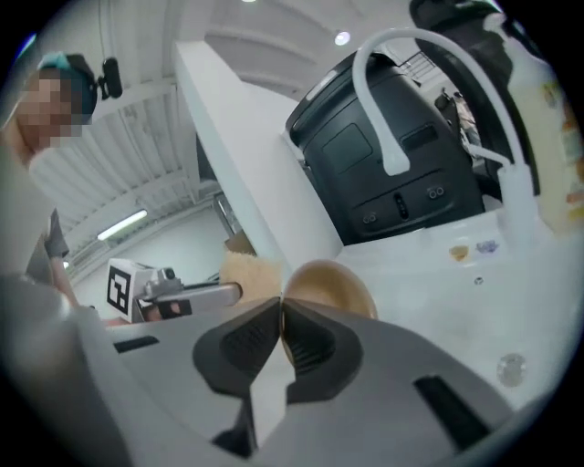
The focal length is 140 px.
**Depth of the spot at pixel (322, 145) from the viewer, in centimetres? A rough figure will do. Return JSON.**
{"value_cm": 46}

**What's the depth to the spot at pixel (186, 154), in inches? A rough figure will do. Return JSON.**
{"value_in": 68}

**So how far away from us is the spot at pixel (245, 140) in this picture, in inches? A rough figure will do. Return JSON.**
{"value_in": 16}

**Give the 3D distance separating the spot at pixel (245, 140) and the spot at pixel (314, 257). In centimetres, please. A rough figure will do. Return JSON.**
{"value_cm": 45}

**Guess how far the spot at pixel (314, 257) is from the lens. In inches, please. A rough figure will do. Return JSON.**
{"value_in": 17}

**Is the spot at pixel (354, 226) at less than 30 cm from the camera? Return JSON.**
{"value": false}

